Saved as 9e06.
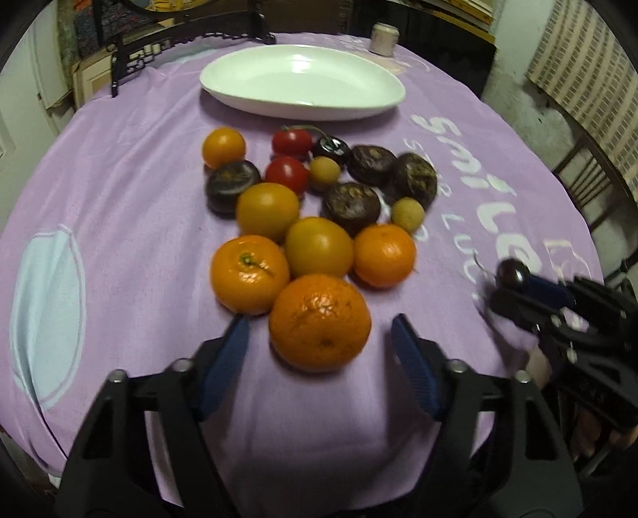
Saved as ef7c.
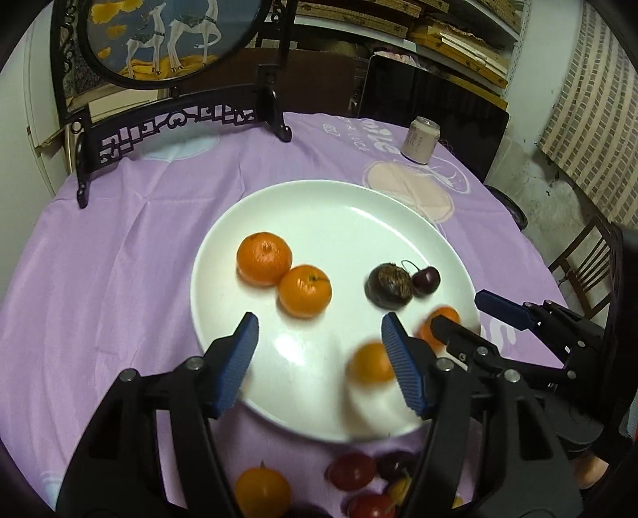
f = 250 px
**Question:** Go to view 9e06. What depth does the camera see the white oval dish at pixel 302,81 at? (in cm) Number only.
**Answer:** 27.0

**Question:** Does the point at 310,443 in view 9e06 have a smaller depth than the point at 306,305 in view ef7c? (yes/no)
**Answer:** yes

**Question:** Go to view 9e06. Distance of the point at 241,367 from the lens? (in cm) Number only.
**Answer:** 10.8

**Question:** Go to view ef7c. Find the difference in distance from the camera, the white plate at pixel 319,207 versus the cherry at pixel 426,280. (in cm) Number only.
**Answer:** 5.7

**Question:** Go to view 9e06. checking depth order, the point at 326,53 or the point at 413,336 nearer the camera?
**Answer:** point at 413,336

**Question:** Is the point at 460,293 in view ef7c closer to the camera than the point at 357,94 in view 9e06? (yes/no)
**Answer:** yes

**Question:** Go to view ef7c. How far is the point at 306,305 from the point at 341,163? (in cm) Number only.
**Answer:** 28.1

